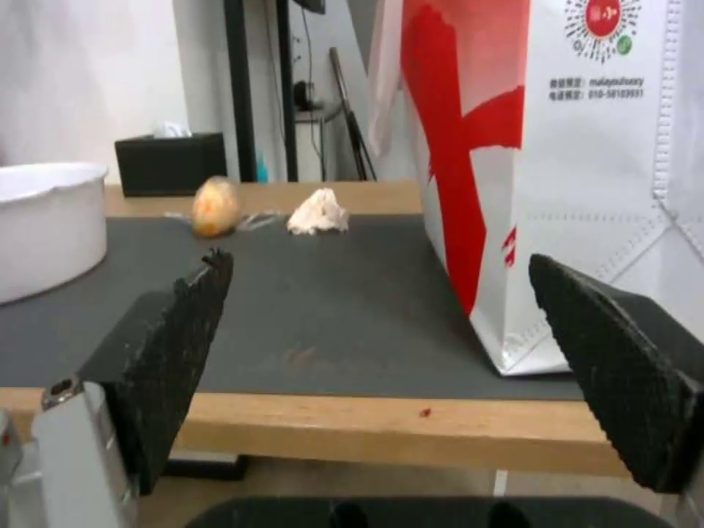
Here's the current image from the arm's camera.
From where the camera is, is the spot at pixel column 490, row 91 the more distant one compared to the crumpled white tissue @ column 317, row 213? (Y/N)
N
Give the depth of the small beige ball @ column 214, row 205 relative to the camera. I need it in inches. Just the number.
21.8
Depth of the spot at pixel column 34, row 67 from the viewer (inches)? Just the number.
35.0
What's the z-distance of the spot at pixel column 394, row 164 from the camera (inches)? Just the number.
120.8
Given the spot at pixel column 91, row 95 and the spot at pixel column 163, row 318, return the one closer to the camera.
spot at pixel column 163, row 318
